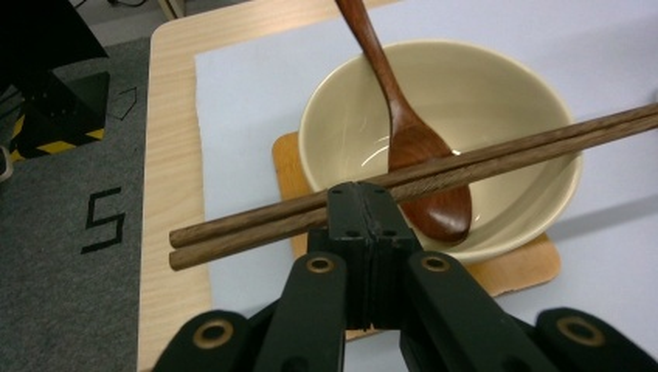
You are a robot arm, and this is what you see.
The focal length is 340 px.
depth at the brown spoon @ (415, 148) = 178 mm.
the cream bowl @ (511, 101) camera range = 173 mm.
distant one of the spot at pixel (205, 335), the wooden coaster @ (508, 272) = The wooden coaster @ (508, 272).
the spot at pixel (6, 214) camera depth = 1043 mm.
